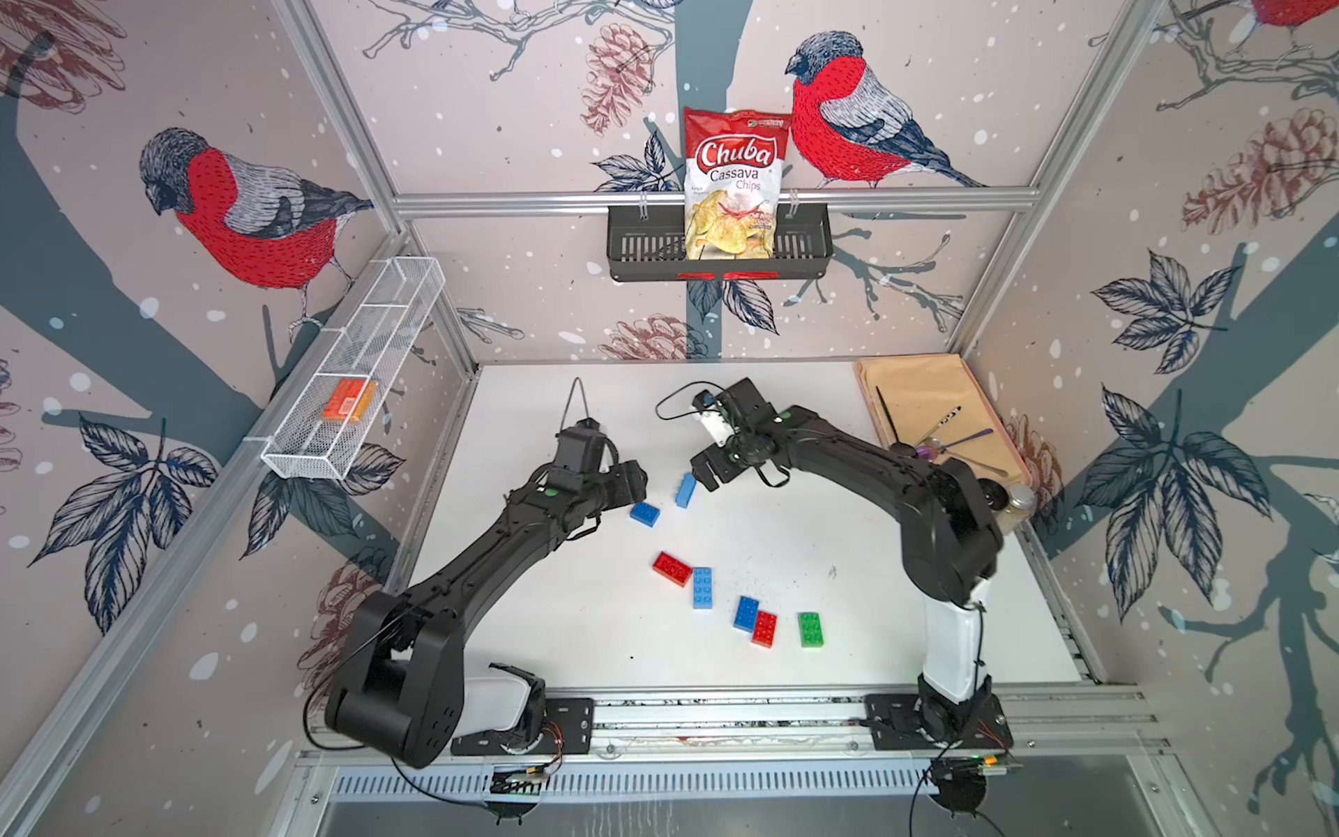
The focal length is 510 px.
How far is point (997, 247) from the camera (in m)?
1.044
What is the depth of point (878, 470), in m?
0.571
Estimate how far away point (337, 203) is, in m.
0.838
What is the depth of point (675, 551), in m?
0.922
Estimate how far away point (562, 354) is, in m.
1.259
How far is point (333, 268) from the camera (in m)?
0.834
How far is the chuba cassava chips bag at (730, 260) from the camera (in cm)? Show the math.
Edges: (688, 259), (771, 260)
Physical span ≈ 14.8 cm
Span in pixels = sqrt((771 - 688)^2 + (260 - 259)^2) = 83 px
Depth = focal length * physical span / span in pixels = 510 * 14.8 / 83 = 90.9 cm
